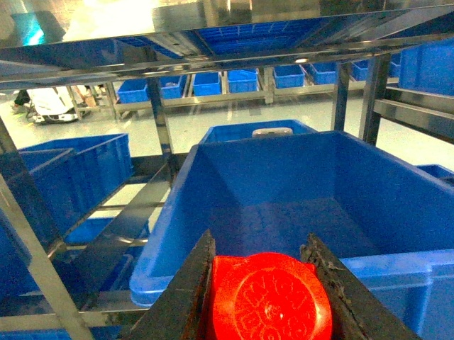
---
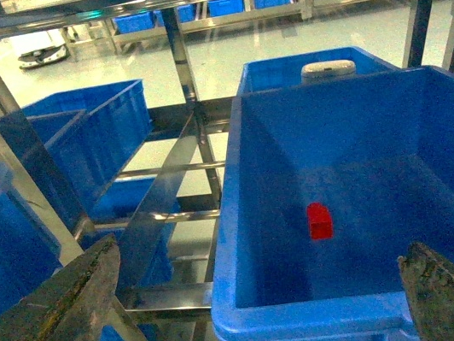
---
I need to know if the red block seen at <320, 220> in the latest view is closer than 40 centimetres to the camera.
no

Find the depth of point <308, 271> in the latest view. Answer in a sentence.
Point <308, 271> in the latest view has a depth from the camera of 46.7 centimetres.

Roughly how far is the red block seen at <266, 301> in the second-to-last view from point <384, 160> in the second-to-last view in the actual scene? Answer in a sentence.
Between the red block seen at <266, 301> in the second-to-last view and point <384, 160> in the second-to-last view, the distance is 46.7 centimetres.

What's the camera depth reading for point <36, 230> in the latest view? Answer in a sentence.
Looking through the camera, point <36, 230> in the latest view is about 36.5 centimetres away.

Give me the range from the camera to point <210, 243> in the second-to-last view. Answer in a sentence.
The range from the camera to point <210, 243> in the second-to-last view is 8.4 centimetres.

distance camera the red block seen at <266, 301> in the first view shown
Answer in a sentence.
The estimated depth of the red block seen at <266, 301> in the first view shown from the camera is 6.8 centimetres.

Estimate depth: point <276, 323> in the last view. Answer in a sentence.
From where the picture was taken, point <276, 323> in the last view is about 20.8 centimetres away.

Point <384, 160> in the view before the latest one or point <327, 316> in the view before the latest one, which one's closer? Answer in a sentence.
Comparing how far point <327, 316> in the view before the latest one and point <384, 160> in the view before the latest one are from the camera, the nearer is point <327, 316> in the view before the latest one.

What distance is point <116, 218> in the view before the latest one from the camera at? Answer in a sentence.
Point <116, 218> in the view before the latest one appears at a camera distance of 62.7 centimetres.

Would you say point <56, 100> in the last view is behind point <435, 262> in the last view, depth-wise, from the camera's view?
yes

